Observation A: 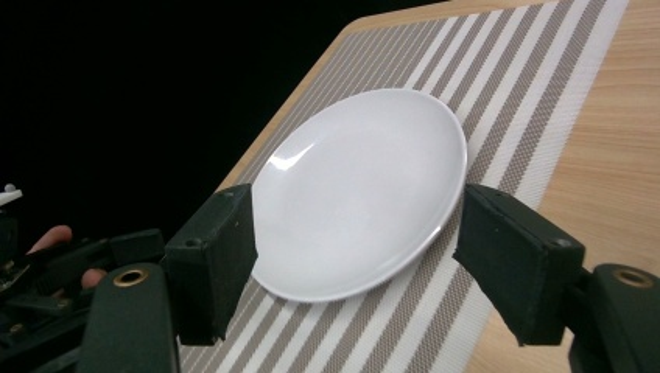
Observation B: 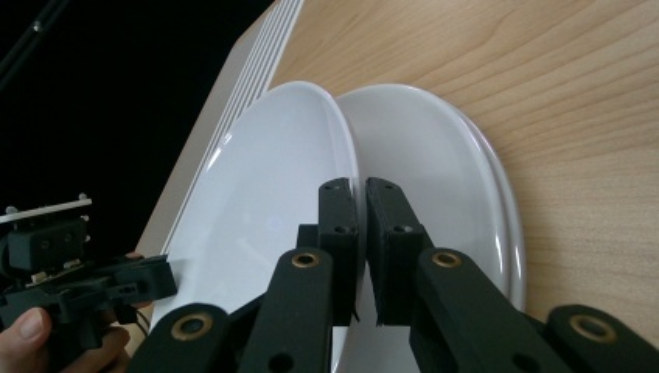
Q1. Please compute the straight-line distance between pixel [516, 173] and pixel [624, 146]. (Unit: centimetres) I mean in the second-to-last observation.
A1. 5.6 centimeters

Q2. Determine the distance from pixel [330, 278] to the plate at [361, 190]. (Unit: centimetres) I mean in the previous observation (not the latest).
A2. 7.8 centimeters

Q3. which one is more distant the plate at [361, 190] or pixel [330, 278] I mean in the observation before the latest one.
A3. the plate at [361, 190]

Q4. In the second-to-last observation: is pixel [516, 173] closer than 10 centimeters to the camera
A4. no

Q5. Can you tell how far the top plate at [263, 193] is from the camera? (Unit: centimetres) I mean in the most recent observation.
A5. 21.3 centimeters

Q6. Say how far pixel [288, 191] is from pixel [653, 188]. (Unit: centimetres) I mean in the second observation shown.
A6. 15.3 centimeters

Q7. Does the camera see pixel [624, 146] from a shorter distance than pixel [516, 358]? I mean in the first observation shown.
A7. no

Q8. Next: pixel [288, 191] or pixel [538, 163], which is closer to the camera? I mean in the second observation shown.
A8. pixel [538, 163]

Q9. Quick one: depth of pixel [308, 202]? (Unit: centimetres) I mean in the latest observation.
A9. 18.2 centimeters

